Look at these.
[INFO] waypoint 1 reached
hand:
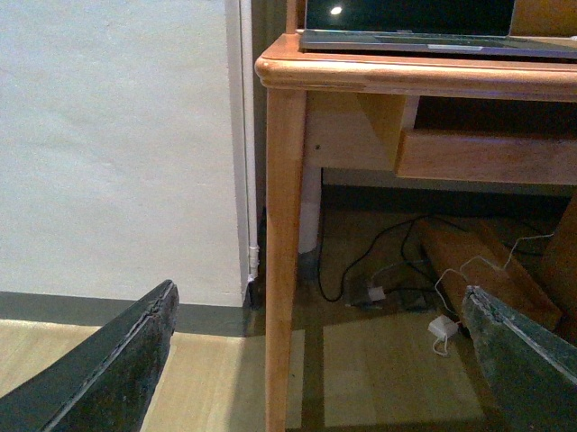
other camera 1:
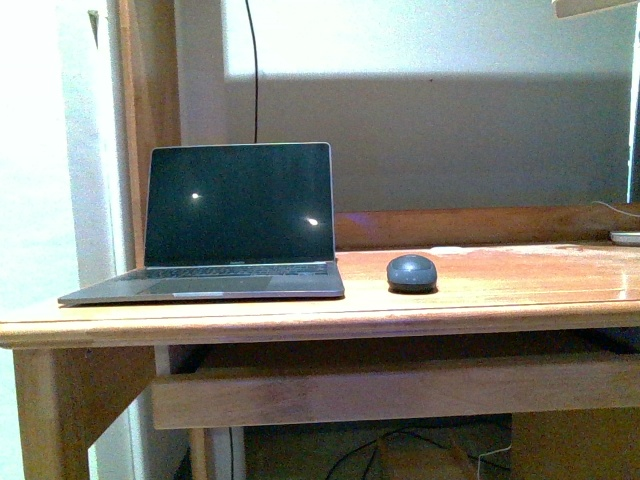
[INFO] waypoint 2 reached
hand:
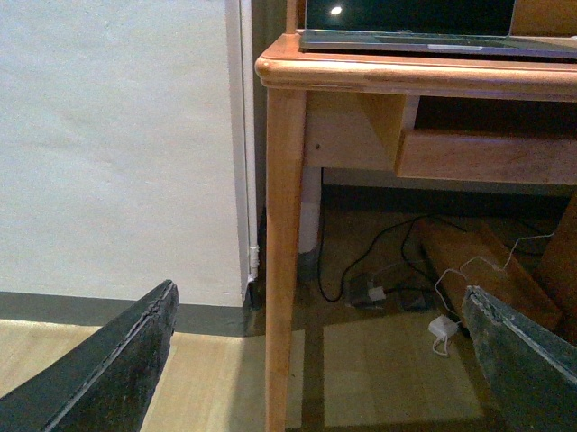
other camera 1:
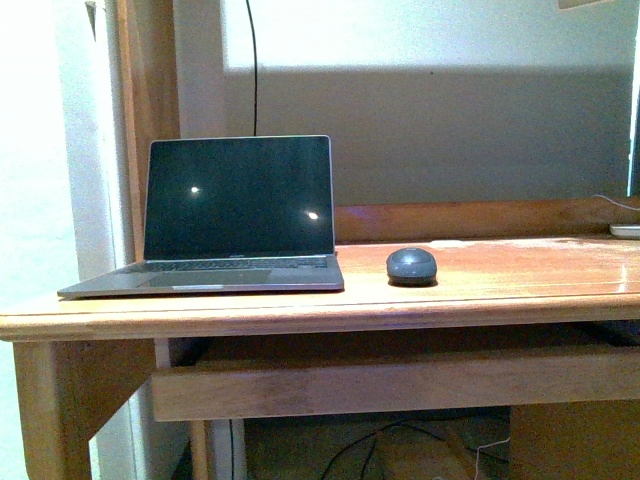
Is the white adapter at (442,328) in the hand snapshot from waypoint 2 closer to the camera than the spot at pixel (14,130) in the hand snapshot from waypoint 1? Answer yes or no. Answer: No
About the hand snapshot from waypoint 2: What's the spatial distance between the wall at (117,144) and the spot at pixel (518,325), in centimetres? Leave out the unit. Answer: 74.1
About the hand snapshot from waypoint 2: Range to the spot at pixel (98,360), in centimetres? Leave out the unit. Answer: 6.8
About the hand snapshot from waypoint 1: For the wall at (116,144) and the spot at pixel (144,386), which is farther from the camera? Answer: wall at (116,144)
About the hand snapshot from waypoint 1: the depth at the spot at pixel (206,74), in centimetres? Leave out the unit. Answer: 62.0
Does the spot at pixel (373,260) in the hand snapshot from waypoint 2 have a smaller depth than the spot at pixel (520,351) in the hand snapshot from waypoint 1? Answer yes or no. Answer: No
